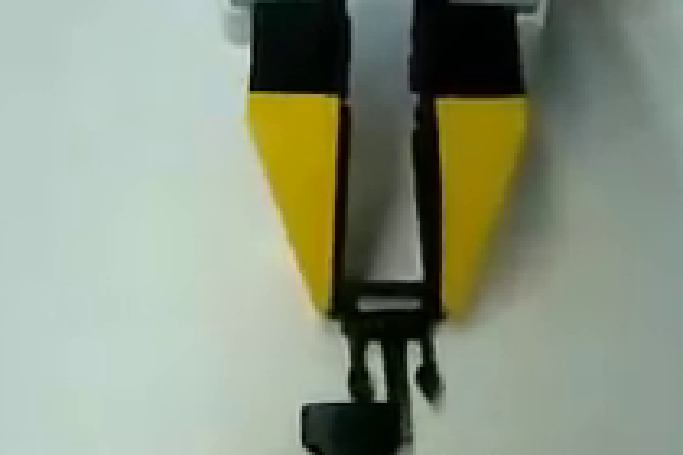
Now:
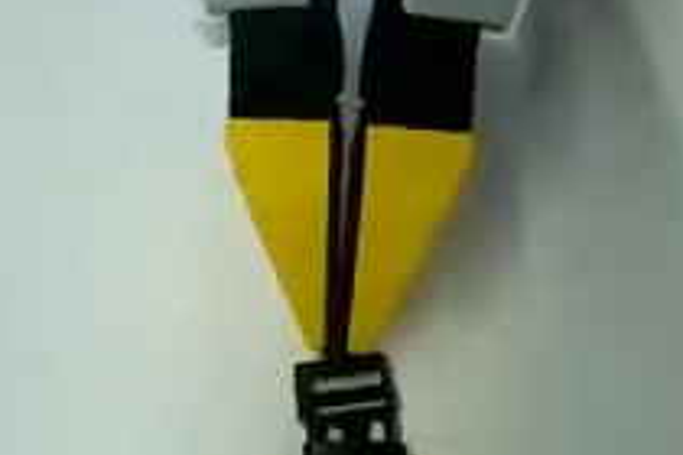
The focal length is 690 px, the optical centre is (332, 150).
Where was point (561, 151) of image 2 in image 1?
[563, 145]
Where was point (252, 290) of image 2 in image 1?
[271, 275]
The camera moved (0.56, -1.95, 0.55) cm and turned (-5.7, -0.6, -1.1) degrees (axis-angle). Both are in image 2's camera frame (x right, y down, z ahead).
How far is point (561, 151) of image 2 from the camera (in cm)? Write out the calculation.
Match in image 1: (563, 145)
Lens distortion: too large to triangulate
Depth ~ 18.6 cm
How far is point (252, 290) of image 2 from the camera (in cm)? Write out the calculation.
Match in image 1: (271, 275)
Lens distortion: small
Corrected for the turn = (271, 275) rotated by (5.7, 0.6, 1.1) degrees = (277, 204)
Disparity in y = 204 - 290 = -86 px
Pixels from centre = 204 - 150 = 54 px
Depth = (focal length * move down - pixels from centre * move ahead) / disparity = (690 * (-1.95) - 54 * 0.55) / (-86) = (-1345.5 - 29.7) / (-86) = -1375.2 / (-86) = 16.0 cm
